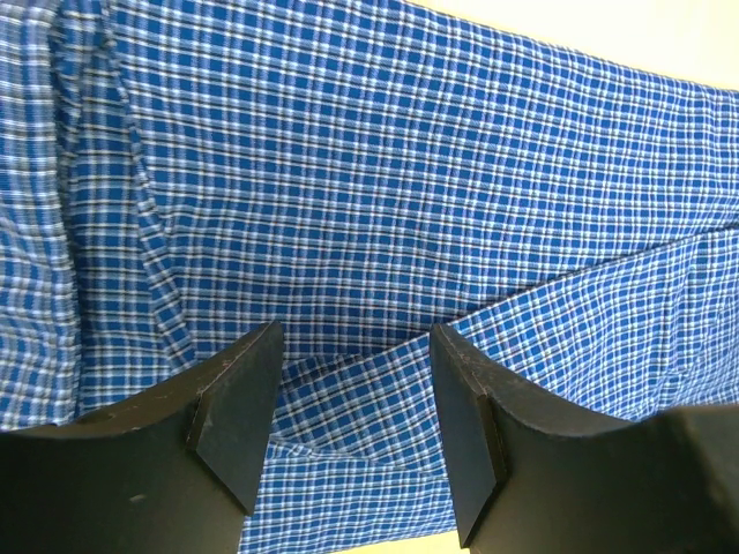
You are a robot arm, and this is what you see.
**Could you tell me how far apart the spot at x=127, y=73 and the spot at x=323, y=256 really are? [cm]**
roughly 8.4 cm

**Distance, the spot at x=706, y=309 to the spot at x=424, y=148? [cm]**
Somewhere around 18.8 cm.

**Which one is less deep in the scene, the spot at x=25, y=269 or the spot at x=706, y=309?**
I'd say the spot at x=25, y=269.

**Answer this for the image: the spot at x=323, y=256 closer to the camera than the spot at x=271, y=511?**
Yep.

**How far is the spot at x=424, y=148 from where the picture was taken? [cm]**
Its depth is about 17.0 cm.

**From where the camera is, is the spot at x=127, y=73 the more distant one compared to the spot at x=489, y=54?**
Nope.

